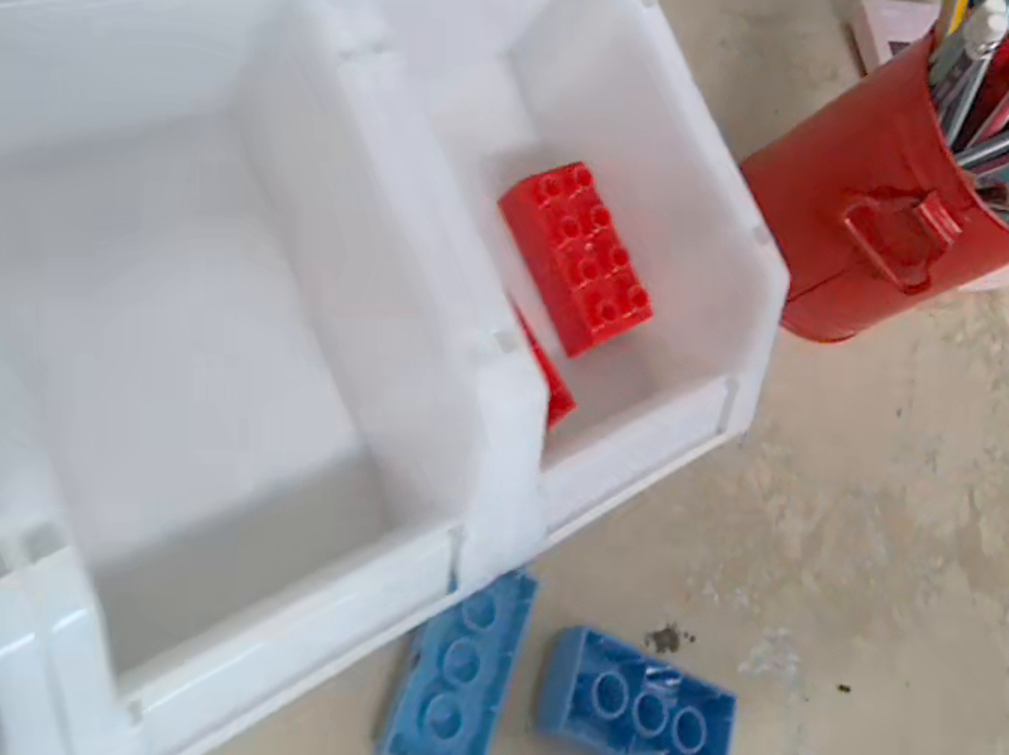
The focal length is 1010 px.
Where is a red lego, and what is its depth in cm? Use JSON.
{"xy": [574, 258], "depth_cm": 37.5}
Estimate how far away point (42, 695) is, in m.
0.208
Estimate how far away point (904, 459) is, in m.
0.460
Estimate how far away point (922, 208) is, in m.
0.366
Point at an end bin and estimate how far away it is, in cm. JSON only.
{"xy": [679, 81], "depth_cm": 35.3}
